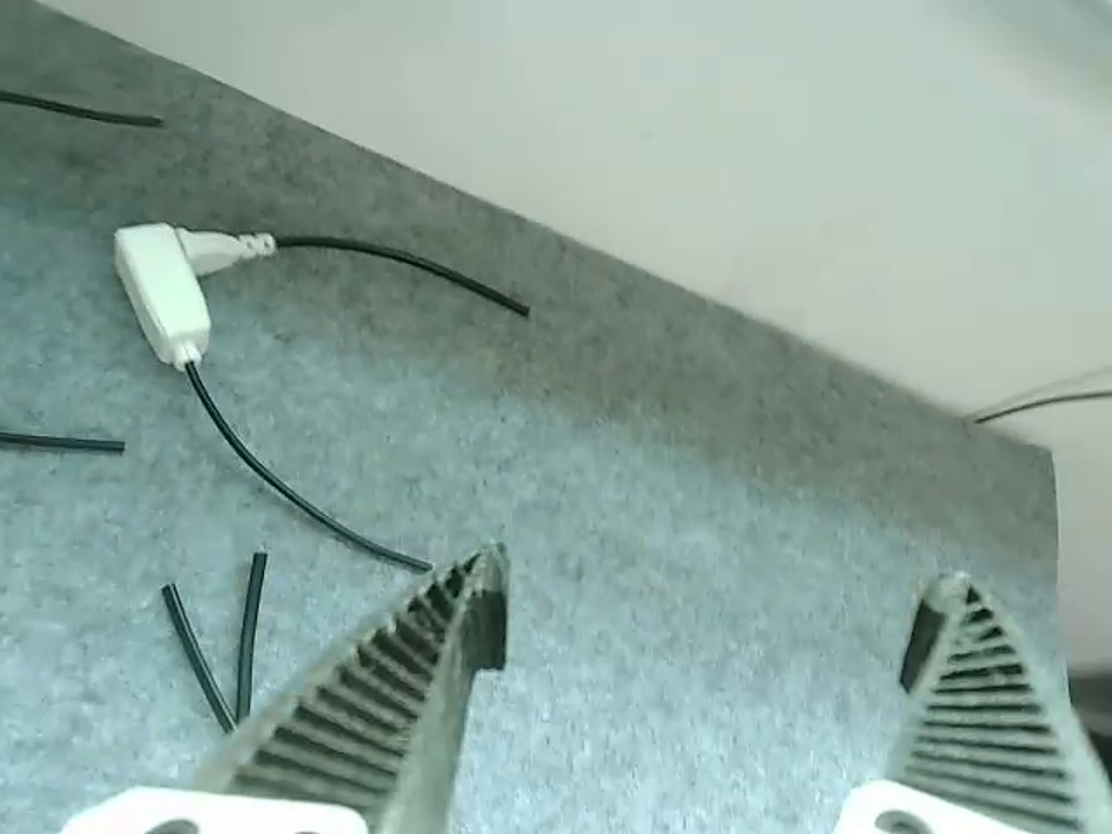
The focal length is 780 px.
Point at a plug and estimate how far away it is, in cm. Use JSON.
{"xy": [152, 261], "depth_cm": 30.5}
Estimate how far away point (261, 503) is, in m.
0.321
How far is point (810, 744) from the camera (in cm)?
39.4
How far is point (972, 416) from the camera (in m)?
0.529
